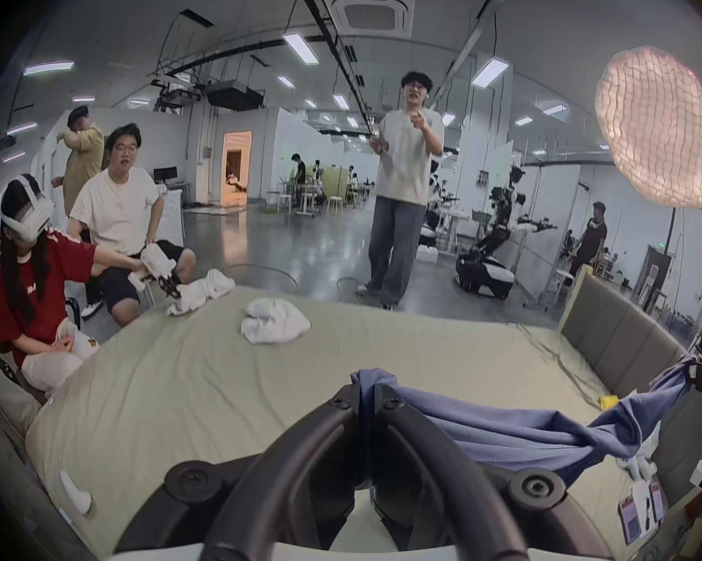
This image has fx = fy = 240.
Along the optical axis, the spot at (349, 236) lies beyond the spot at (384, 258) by 2.19m.
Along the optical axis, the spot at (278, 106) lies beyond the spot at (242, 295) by 4.83m.
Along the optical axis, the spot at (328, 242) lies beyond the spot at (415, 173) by 2.16m.
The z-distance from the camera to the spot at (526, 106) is 4.03m.
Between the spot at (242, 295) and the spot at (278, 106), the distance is 7.46m.
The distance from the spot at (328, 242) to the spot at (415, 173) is 2.30m.
